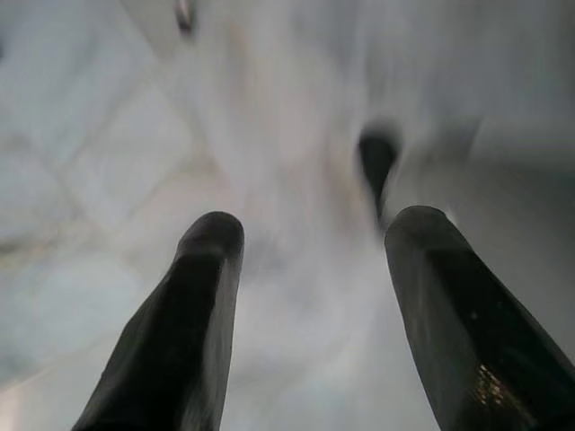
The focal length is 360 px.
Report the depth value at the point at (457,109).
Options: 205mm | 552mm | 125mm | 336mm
552mm
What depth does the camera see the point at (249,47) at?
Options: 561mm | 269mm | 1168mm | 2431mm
561mm
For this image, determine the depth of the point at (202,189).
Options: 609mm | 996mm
609mm
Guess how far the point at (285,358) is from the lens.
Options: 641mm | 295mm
641mm
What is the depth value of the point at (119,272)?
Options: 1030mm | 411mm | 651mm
651mm
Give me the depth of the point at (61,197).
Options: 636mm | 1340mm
636mm
